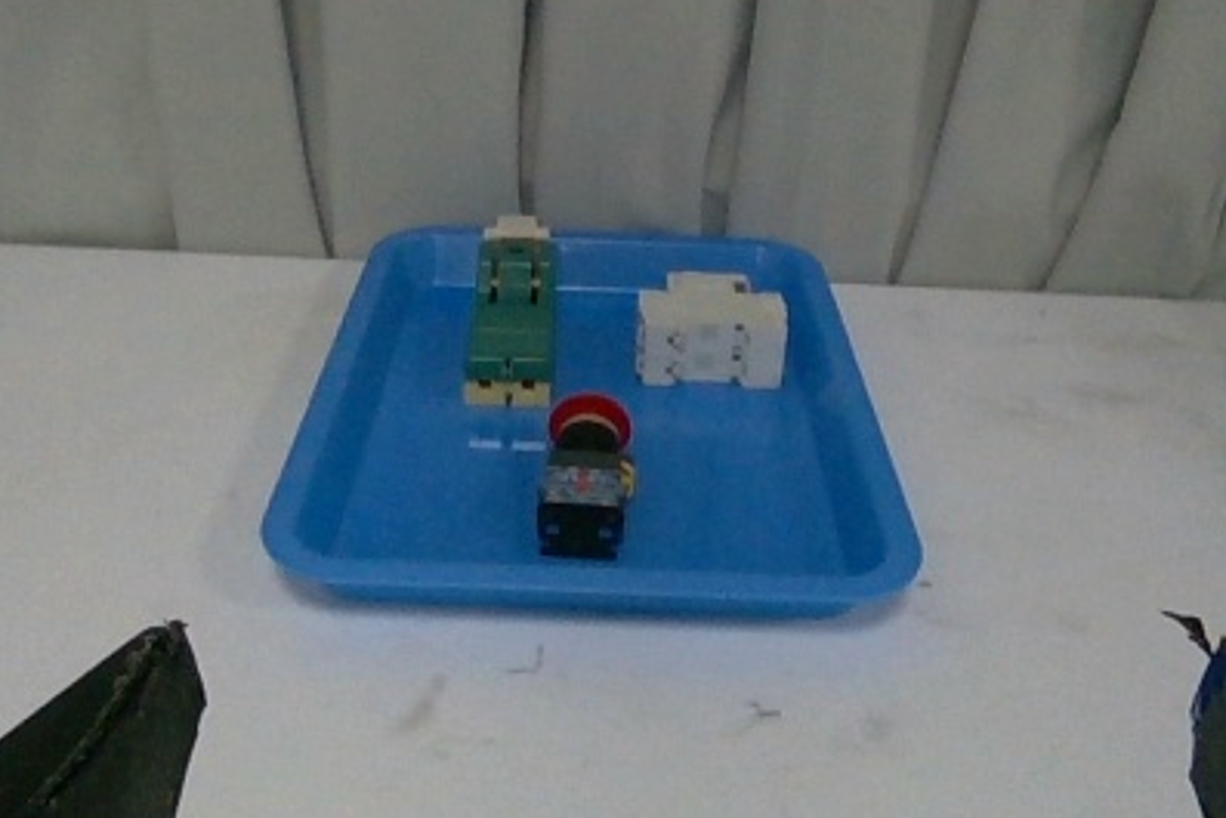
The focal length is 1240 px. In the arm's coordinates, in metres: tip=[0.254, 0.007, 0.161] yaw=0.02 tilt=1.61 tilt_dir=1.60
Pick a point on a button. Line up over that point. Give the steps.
Button: at (585, 483)
Going straight down, the gripper lands: below the image
Offset right in the image ≈ 0.004 m
Offset up in the image ≈ 0.351 m
Image right, in the arm's axes = (cos(yaw), sin(yaw)) = (cos(0.02), sin(0.02)) = (1.000, 0.020)
Image up, in the arm's axes = (-sin(yaw), cos(yaw)) = (-0.020, 1.000)
Move = offset right × image right + offset up × image up = 0.004 × (1.000, 0.020) + 0.351 × (-0.020, 1.000) = (-0.003, 0.351) m
Target = tip + move = (0.254, 0.007) + (-0.003, 0.351) = (0.251, 0.358) m
Length of the move = √((-0.003)² + 0.351²) = 0.351 m
Lined up to begin with (within 0.02 m)? 0.351 ≥ 0.02, so no
